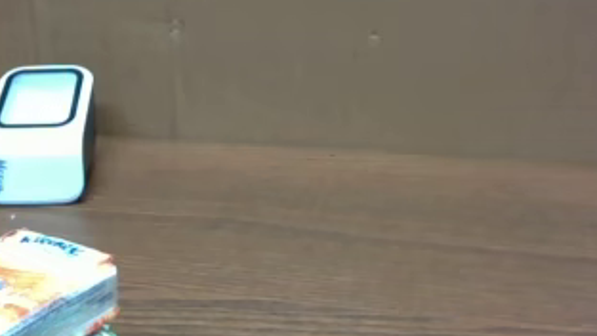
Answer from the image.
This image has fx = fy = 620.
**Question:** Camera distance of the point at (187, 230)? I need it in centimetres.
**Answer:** Somewhere near 48.4 centimetres.

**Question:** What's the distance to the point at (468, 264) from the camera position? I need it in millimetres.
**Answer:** It's roughly 461 millimetres from the lens.

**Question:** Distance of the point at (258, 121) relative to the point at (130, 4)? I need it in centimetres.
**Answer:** Straight line: 17.2 centimetres.

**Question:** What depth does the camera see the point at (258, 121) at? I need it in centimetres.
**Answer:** The point at (258, 121) sits about 63.2 centimetres away.

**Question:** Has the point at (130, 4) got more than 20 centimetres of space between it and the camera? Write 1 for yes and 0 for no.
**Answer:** 1

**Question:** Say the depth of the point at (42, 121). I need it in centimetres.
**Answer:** About 50.2 centimetres from the camera.

